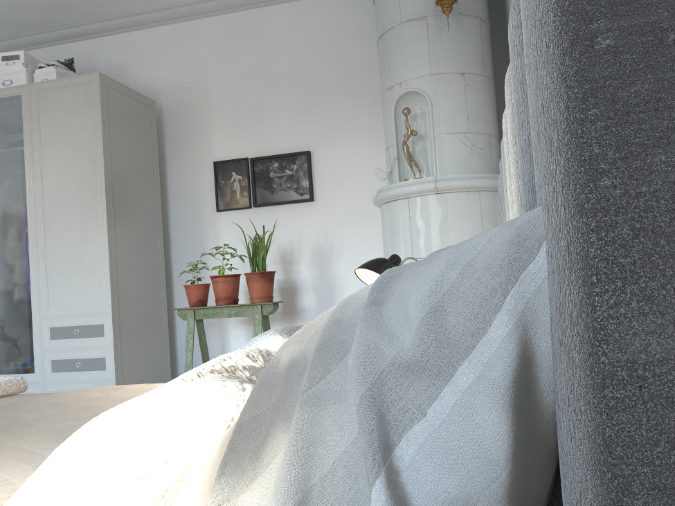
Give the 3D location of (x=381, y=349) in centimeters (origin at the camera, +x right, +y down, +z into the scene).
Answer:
(3, 6, 40)

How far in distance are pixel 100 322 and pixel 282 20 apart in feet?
7.43

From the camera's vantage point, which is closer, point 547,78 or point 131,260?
point 547,78

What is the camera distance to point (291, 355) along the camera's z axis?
508 mm

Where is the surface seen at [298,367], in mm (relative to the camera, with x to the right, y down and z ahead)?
(-31, 91, 485)

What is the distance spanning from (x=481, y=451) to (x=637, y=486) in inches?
4.8

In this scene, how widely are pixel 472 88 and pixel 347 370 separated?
116 inches

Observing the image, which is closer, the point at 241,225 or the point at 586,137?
the point at 586,137

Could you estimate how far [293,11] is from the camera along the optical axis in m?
4.10

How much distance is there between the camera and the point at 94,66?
4.46 meters

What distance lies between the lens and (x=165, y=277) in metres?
4.10

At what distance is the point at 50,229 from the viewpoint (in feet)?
11.9

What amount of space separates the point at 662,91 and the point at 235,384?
0.52 meters

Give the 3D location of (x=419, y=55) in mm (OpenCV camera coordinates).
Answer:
(419, -1011, 3154)

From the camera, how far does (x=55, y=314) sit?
3.60m

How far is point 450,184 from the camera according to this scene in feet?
9.82

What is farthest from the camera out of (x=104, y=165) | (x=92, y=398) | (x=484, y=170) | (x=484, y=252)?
(x=104, y=165)

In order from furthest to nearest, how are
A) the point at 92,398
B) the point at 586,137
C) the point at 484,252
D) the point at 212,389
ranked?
1. the point at 92,398
2. the point at 212,389
3. the point at 484,252
4. the point at 586,137

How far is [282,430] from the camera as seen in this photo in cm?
45

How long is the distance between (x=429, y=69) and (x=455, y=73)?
13 cm

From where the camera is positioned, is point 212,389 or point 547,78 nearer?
point 547,78

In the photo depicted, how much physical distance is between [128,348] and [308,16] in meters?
2.41

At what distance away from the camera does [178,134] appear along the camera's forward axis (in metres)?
4.27
